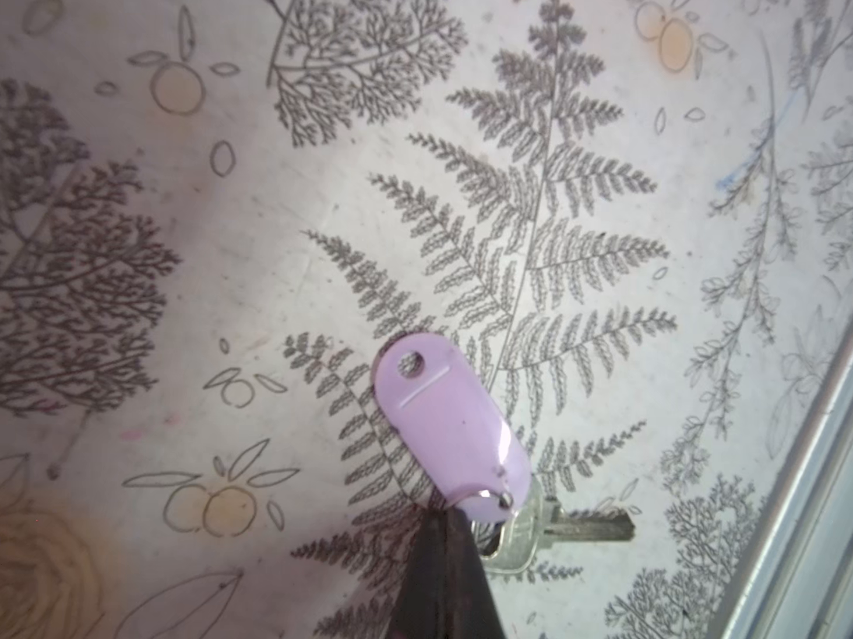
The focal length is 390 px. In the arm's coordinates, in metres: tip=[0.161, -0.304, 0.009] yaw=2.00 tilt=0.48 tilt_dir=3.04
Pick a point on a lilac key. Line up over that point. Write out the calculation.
Lilac key: pixel (437, 404)
Spot straight below the gripper: (437, 523)
Gap right in the picture ≈ -0.001 m
Gap up in the picture ≈ 0.029 m
Picture right, in the arm's axes = (cos(yaw), sin(yaw)) = (cos(2.00), sin(2.00)) = (-0.416, 0.909)
Picture up, in the arm's axes = (-sin(yaw), cos(yaw)) = (-0.909, -0.416)
Move = gap right * picture right + gap up * picture up = -0.001 * (-0.416, 0.909) + 0.029 * (-0.909, -0.416) = (-0.026, -0.013) m
New position = tip + move = (0.161, -0.304) + (-0.026, -0.013) = (0.135, -0.317) m
Distance to move = sqrt((-0.026)^2 + (-0.013)^2) = 0.029 m
Lined up before moving (within 0.02 m)? 0.029 >= 0.02, so no
